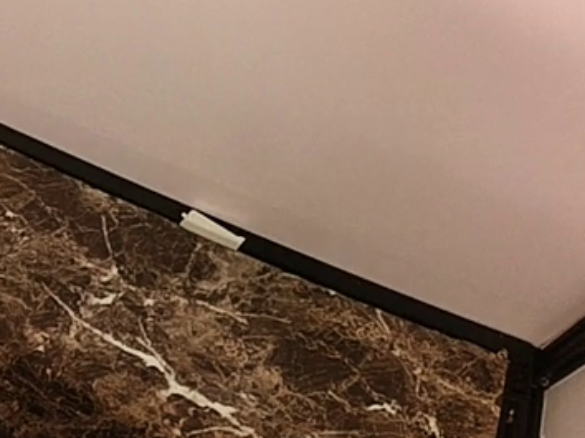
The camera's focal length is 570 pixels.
what is distance between the surface at column 169, row 106 and the surface at column 526, row 433
In cm, please. Number only.
Answer: 44.3
Is the separation between the surface at column 7, row 78 and the camera under 20 centimetres? (Y/N)
Answer: N
What distance is there between the surface at column 366, row 227 and the surface at column 98, row 273, in cm? Number only.
Answer: 23.9
